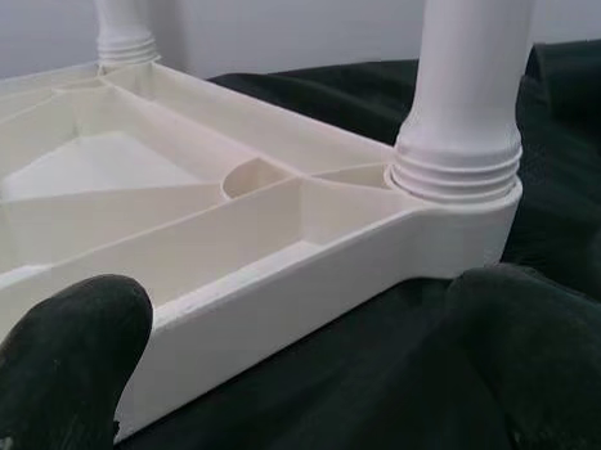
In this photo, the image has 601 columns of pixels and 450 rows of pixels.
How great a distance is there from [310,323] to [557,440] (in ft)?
0.388

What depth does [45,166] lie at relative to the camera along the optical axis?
0.314 metres

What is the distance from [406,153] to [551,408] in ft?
0.509

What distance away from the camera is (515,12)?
18.8 centimetres

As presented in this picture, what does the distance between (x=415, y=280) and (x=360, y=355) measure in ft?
0.161

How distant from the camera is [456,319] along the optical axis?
0.099 meters

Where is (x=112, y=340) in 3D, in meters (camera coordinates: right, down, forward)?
(-0.030, 0.018, 0.079)

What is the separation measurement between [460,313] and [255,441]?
0.081 m

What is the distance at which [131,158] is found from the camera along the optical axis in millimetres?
327

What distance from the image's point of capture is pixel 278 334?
0.579 ft

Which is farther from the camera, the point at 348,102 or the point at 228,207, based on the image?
the point at 348,102

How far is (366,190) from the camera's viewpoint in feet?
0.697

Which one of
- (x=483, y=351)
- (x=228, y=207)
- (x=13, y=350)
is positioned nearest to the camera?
(x=13, y=350)

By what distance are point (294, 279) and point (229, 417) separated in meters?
0.047

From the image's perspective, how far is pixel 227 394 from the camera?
0.164 metres

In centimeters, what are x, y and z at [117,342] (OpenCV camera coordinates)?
(-2.9, 1.9, 8.1)

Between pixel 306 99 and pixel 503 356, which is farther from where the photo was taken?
pixel 306 99

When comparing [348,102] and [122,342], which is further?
[348,102]

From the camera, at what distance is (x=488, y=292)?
9.0cm

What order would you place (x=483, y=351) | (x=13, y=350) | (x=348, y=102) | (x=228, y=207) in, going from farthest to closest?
(x=348, y=102) > (x=228, y=207) > (x=483, y=351) > (x=13, y=350)

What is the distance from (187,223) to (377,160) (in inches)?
3.82

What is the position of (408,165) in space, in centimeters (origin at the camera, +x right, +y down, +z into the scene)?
(4.4, -2.4, 21.7)

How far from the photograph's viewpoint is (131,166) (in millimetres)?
317
